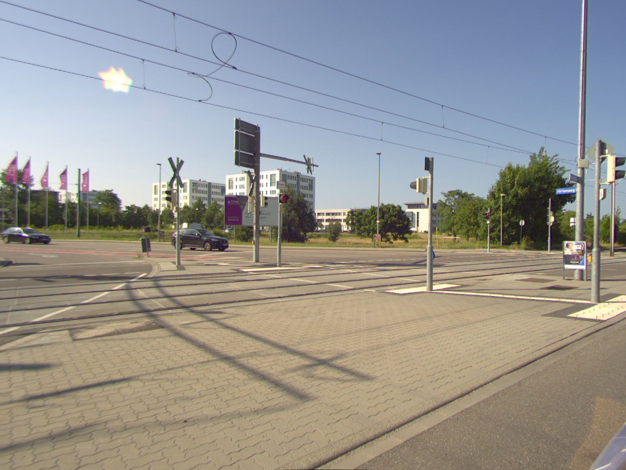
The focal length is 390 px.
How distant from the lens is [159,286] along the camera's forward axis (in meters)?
10.7

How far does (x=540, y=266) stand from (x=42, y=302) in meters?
19.2

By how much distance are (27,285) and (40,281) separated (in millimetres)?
679

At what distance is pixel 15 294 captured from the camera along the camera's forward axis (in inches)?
370

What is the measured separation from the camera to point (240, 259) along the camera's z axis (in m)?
20.0

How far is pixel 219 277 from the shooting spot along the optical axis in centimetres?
1283

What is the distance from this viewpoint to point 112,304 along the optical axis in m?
8.31

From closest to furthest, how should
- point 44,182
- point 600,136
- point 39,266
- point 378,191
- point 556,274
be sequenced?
point 600,136 → point 556,274 → point 39,266 → point 378,191 → point 44,182

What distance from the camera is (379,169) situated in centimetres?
3622

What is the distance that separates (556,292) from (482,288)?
5.59ft

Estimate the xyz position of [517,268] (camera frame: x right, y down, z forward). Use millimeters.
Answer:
(9361, 1446, 17438)

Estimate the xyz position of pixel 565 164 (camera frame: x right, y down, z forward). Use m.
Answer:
(27.12, -7.30, 40.65)

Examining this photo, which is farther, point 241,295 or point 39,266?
point 39,266

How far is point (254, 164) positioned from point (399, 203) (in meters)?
42.3

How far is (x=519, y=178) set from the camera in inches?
1533

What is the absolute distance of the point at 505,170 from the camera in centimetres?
4049

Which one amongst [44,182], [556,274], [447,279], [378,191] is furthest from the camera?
[44,182]

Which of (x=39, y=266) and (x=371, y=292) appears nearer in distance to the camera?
(x=371, y=292)

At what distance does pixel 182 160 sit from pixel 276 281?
8.10 m

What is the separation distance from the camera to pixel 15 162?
192 ft

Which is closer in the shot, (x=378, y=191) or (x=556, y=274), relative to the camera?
(x=556, y=274)

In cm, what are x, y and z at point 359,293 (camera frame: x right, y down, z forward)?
(116, 140, 958)

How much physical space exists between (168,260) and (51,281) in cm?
749
